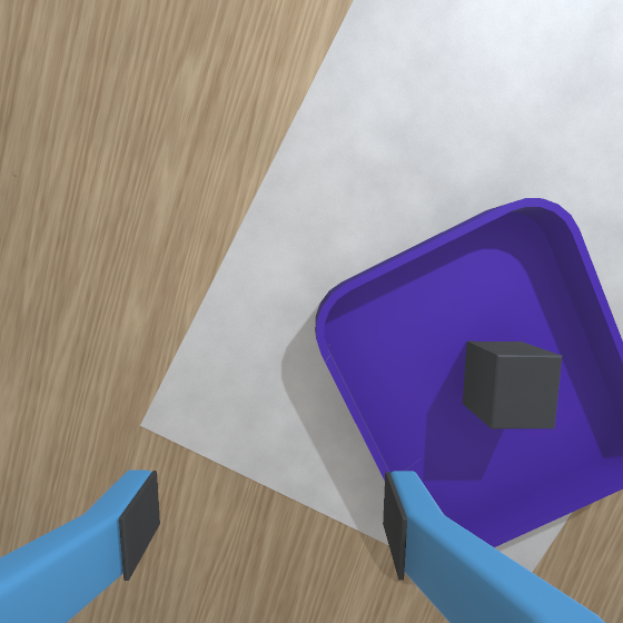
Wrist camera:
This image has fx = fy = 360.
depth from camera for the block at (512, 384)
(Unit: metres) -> About 0.208m from the camera.
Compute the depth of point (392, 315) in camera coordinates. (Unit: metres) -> 0.242m, roughly.
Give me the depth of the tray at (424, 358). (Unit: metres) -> Depth: 0.246m.
